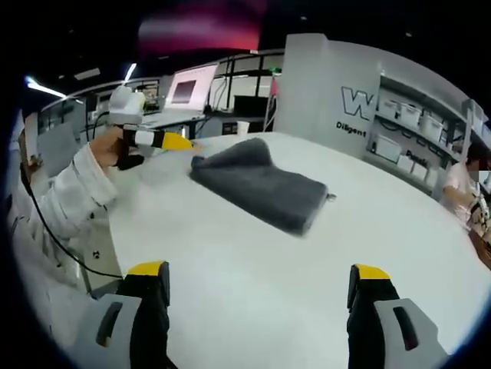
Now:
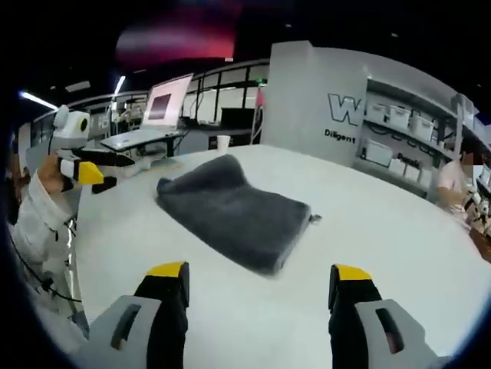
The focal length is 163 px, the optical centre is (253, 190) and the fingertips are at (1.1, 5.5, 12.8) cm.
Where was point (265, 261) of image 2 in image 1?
[295, 224]
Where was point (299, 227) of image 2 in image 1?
[320, 200]
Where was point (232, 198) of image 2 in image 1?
[261, 175]
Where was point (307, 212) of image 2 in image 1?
[325, 190]
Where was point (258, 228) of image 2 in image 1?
[287, 199]
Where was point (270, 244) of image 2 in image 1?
[299, 209]
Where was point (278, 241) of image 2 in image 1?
[305, 208]
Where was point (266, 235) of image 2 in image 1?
[295, 204]
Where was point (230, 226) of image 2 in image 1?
[265, 195]
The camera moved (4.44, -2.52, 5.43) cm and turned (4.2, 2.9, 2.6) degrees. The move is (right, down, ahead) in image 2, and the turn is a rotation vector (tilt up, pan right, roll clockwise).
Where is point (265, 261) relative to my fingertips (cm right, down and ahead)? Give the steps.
Match in image 1: (295, 224)
Lens distortion: too large to triangulate
Estimated depth ≈ 21.1 cm
Right of the camera ≈ 1.7 cm
Down from the camera ≈ 9.8 cm
From the fingertips = (right, down, depth) - fingertips = (1.7, 9.8, 21.1) - (1.1, 5.5, 12.8) = (0.6, 4.3, 8.3) cm
Between the fingers? no
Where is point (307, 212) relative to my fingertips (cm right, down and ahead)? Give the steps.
Match in image 1: (325, 190)
Lens distortion: too large to triangulate
Estimated depth ≈ 31.7 cm
Right of the camera ≈ 11.0 cm
Down from the camera ≈ 4.4 cm
From the fingertips = (right, down, depth) - fingertips = (11.0, 4.4, 31.7) - (1.1, 5.5, 12.8) = (9.9, -1.1, 18.9) cm
Between the fingers? no
